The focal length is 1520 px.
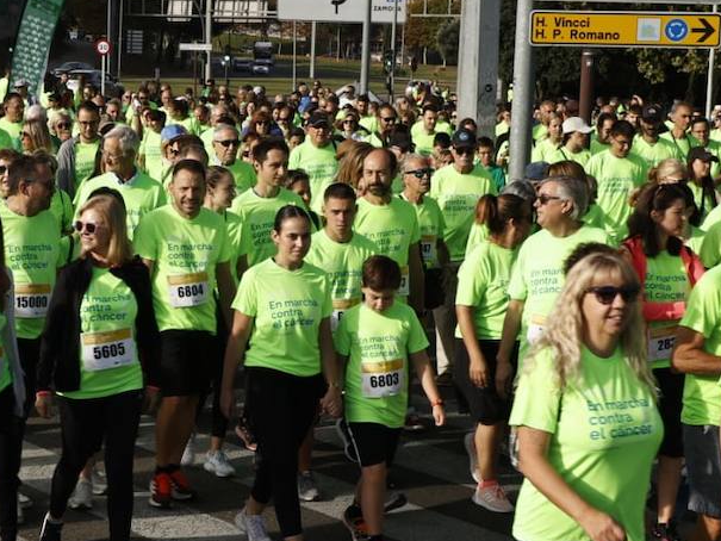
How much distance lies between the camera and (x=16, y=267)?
8146 mm

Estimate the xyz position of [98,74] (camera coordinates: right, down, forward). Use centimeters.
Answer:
(-974, -731, 5608)

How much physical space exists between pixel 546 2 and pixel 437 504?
18.1ft

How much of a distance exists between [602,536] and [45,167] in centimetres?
429

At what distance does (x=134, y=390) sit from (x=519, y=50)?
6047mm

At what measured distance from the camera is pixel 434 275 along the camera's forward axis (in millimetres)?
11003

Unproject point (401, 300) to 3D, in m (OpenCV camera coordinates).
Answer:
(0.20, 0.15, 7.61)

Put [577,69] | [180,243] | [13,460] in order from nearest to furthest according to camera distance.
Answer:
[13,460], [180,243], [577,69]

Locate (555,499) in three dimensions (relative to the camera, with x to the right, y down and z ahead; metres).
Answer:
(0.59, 0.70, 4.70)

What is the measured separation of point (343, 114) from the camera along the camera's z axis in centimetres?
1957

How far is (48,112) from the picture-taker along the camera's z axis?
1529 cm

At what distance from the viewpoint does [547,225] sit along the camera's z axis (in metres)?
7.91

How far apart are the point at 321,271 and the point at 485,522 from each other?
68.5 inches

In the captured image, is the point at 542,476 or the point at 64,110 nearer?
the point at 542,476

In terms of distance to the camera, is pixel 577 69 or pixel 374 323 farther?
pixel 577 69

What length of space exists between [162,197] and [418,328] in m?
3.50

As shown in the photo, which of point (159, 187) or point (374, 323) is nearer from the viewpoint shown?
point (374, 323)

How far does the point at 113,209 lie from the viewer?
278 inches

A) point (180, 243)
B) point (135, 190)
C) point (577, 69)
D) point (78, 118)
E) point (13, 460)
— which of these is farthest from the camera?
point (577, 69)

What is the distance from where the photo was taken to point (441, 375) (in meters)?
11.4

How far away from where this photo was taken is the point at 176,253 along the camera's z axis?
8466 mm

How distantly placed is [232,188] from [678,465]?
3.19 meters

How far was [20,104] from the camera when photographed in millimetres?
15451
